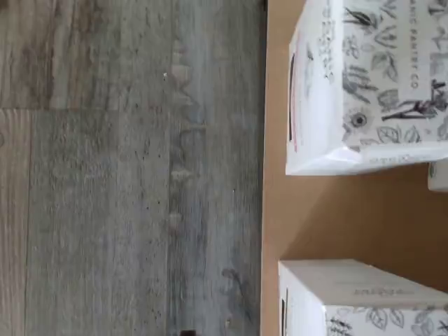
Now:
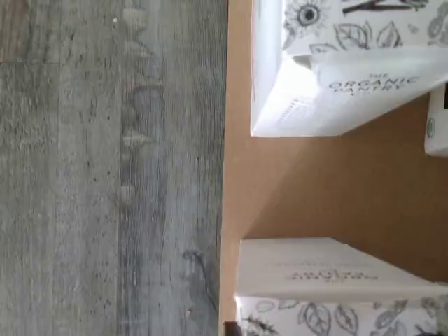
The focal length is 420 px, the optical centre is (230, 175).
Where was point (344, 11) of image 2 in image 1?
[383, 119]
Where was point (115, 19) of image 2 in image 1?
[165, 74]
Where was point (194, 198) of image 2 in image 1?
[232, 224]
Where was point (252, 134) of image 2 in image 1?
[287, 173]
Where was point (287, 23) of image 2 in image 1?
[344, 125]
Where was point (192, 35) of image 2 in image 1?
[229, 86]
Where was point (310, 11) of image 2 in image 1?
[360, 118]
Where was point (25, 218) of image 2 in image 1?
[88, 241]
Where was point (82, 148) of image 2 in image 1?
[137, 181]
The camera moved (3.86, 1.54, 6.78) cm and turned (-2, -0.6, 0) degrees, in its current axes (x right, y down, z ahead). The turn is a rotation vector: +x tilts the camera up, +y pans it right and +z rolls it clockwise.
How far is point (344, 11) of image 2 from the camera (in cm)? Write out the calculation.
Same point in image 1: (383, 119)
Lens distortion: small
Corrected for the turn = (383, 119) rotated by (2, 0.6, 0) degrees = (389, 104)
Parallax in y = 104 − 11 = 93 px
Pixels from centre = 104 − 175 = -71 px
Depth = (focal length × move down − pixels from centre × move ahead) / parallax = (420 × 1.54 − (-71) × 6.78) / 93 = (646.8 − (-481.38)) / 93 = 1128.18 / 93 = 12.1 cm
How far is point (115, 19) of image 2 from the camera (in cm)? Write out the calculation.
Same point in image 1: (165, 74)
Lens distortion: small
Corrected for the turn = (165, 74) rotated by (2, 0.6, 0) degrees = (169, 59)
Parallax in x = 169 − 115 = 54 px
Pixels from centre = 169 − 230 = -61 px
Depth = (focal length × move right − pixels from centre × move ahead) / parallax = (420 × 3.86 − (-61) × 6.78) / 54 = (1621.2 − (-413.58)) / 54 = 2034.78 / 54 = 37.7 cm
